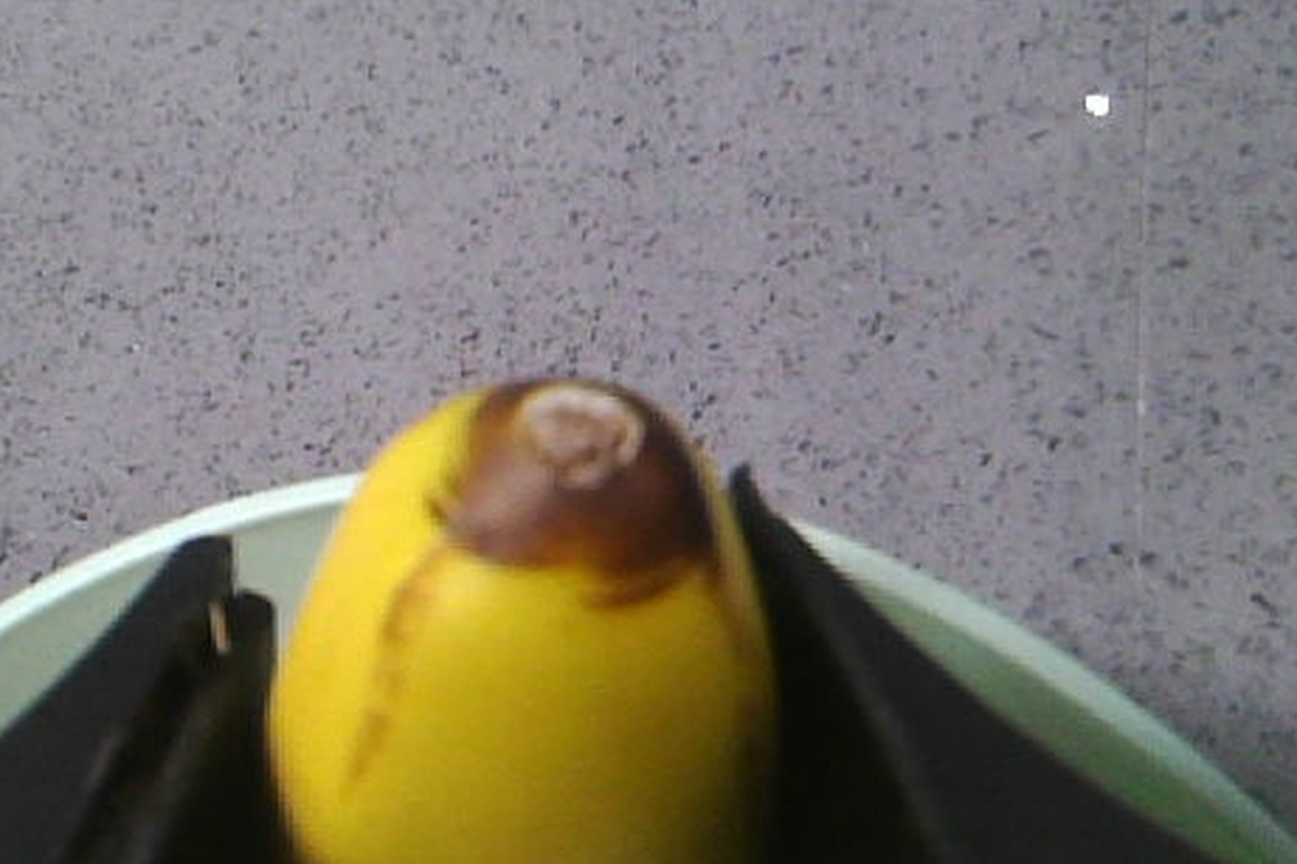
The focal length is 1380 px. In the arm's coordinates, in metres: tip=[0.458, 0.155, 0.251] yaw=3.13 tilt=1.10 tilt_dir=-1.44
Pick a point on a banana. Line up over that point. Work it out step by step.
Banana: pixel (521, 696)
Where the gripper would land: (497, 635)
Error right in the picture ~ 0.009 m
Error up in the picture ~ -0.019 m
Picture right, in the arm's axes = (cos(yaw), sin(yaw)) = (cos(3.13), sin(3.13)) = (-1.000, 0.012)
Picture up, in the arm's axes = (-sin(yaw), cos(yaw)) = (-0.012, -1.000)
Move = error right * picture right + error up * picture up = 0.009 * (-1.000, 0.012) + (-0.019) * (-0.012, -1.000) = (-0.009, 0.019) m
Target = tip + move = (0.458, 0.155) + (-0.009, 0.019) = (0.449, 0.174) m
Distance to move = sqrt((-0.009)**2 + 0.019**2) = 0.021 m
Lined up before the move (within 0.02 m)? 0.021 >= 0.02, so no
